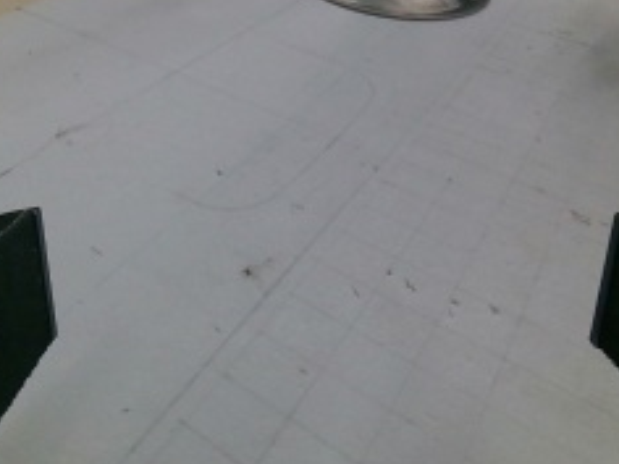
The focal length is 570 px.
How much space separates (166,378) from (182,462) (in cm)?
2.6

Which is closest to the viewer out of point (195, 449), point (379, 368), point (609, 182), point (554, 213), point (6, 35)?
point (195, 449)

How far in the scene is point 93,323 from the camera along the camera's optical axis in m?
0.182

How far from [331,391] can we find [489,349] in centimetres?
5.7

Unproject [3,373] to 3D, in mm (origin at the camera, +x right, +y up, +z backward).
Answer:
(-42, -19, -76)

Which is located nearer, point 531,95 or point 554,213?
point 554,213

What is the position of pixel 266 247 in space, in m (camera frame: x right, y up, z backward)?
(-0.017, -0.006, -0.217)

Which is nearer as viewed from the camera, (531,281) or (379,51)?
(531,281)

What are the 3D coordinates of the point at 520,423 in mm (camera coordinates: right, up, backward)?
(63, -57, -179)

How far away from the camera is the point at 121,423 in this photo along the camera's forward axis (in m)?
0.161

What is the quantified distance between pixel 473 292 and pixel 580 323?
0.124 feet

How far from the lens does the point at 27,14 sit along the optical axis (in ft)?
1.090

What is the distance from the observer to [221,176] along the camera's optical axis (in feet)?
0.799

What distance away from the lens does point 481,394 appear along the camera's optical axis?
184mm

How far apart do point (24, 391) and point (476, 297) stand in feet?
0.503

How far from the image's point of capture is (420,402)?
179 mm

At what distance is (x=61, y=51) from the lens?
0.304m

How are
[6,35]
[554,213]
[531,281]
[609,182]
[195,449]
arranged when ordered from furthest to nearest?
[6,35], [609,182], [554,213], [531,281], [195,449]

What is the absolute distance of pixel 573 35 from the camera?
0.394 meters

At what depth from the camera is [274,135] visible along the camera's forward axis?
0.270m

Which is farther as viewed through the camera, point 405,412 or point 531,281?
point 531,281

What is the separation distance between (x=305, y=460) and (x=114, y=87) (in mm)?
210

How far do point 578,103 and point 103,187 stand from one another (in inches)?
10.19
